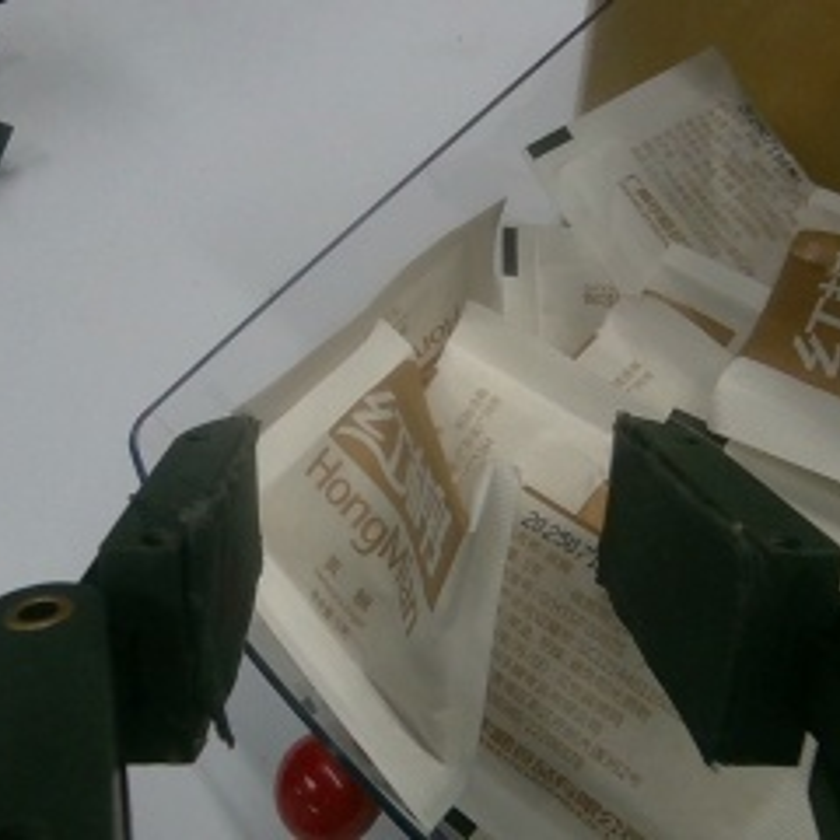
How wide does the hand have to open to take the tea-bag packet at x=670, y=169? [inches]
Something like 1.8 inches.
Find the distance between the tea-bag packet at x=670, y=169 and the camera. [inches]
6.1 inches.
